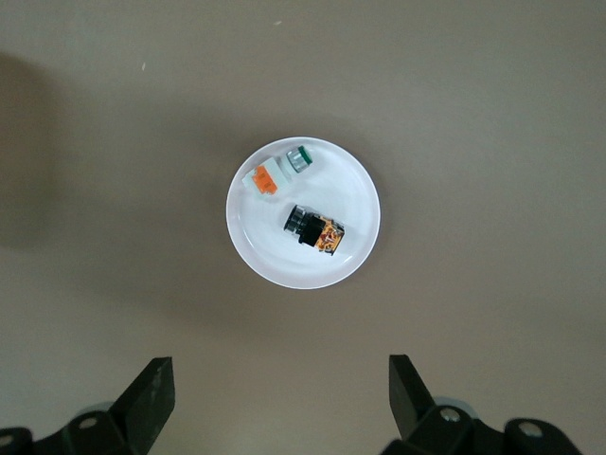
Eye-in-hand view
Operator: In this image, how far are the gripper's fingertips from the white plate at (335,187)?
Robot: roughly 29.5 centimetres
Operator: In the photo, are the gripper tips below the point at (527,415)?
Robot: no
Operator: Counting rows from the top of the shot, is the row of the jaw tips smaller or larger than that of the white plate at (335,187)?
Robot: larger
